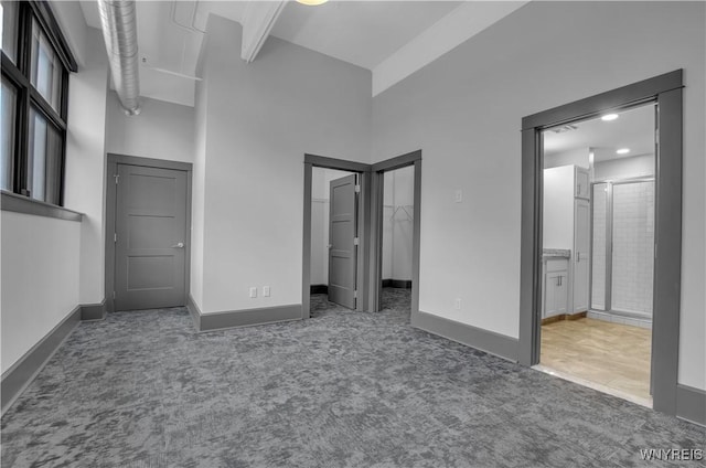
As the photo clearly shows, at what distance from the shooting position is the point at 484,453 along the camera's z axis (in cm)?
173

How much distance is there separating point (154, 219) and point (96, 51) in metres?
2.28

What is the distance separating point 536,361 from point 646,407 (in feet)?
2.68

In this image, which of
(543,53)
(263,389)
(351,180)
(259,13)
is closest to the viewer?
(263,389)

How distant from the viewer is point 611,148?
5438 mm

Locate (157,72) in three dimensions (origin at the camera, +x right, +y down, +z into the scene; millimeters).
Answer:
(-2811, -2320, 4840)

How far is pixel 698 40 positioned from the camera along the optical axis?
2.11 m

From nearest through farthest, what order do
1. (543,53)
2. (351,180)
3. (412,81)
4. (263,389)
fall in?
(263,389) < (543,53) < (412,81) < (351,180)

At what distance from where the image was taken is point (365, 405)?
220cm

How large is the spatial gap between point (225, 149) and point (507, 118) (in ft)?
10.2

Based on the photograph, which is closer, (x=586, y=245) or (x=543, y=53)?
(x=543, y=53)

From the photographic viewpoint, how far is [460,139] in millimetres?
3678

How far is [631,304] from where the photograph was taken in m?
5.05

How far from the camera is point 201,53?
447 cm

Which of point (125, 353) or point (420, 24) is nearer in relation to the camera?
point (125, 353)

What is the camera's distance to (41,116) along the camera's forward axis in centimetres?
336

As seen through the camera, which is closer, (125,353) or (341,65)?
(125,353)

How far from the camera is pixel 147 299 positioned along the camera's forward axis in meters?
5.08

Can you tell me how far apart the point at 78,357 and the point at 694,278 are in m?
4.71

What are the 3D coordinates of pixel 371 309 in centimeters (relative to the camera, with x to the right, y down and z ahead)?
(27, 112, 500)

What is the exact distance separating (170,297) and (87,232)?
59.9 inches

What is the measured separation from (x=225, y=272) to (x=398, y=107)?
123 inches

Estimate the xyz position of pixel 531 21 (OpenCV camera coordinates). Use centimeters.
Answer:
(160, -191, 303)
